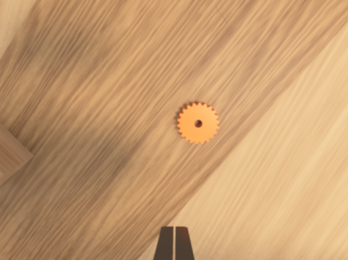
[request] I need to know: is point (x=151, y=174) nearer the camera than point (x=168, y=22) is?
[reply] no
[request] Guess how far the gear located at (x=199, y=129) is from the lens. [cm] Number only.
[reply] 22.2
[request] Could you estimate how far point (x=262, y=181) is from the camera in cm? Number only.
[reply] 24.7
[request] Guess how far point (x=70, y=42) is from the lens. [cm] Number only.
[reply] 21.6
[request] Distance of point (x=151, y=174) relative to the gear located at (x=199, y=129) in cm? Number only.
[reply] 6.7
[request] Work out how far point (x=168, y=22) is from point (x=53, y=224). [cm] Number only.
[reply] 22.6
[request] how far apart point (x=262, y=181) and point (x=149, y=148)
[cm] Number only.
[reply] 11.6
